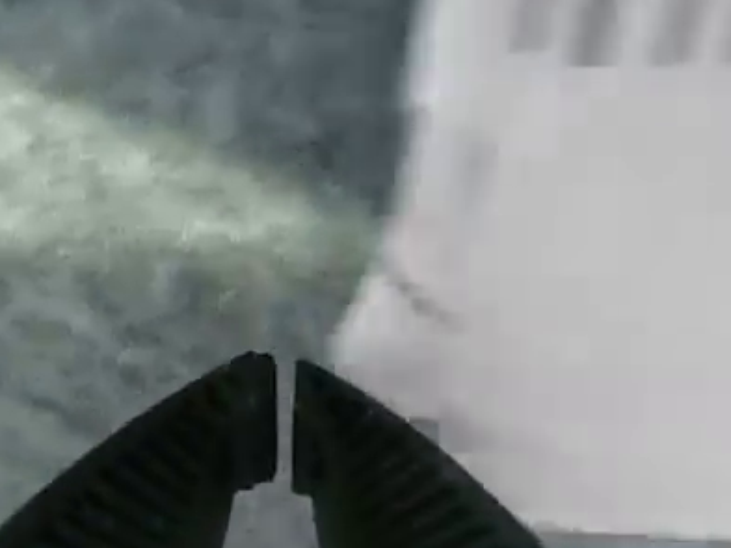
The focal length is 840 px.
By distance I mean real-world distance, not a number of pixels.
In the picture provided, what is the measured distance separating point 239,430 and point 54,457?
8.7 centimetres

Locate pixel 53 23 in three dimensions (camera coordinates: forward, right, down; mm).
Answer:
(120, -46, -37)

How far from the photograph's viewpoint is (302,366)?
0.454 feet

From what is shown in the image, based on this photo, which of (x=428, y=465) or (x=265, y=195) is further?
(x=265, y=195)

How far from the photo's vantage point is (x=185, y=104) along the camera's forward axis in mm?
126

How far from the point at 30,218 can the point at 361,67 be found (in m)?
0.065

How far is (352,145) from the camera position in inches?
5.00

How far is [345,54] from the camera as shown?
0.118 m

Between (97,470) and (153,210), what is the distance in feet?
0.166

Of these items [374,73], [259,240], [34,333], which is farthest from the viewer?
[34,333]

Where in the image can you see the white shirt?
(655, 266)

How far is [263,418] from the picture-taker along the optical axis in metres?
0.122

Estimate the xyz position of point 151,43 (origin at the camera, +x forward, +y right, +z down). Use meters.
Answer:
(0.120, -0.031, -0.034)

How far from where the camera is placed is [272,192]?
13.4 centimetres

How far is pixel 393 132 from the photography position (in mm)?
125

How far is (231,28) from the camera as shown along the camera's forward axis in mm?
118

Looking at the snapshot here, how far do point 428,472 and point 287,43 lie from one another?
62 mm

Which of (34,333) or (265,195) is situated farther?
(34,333)
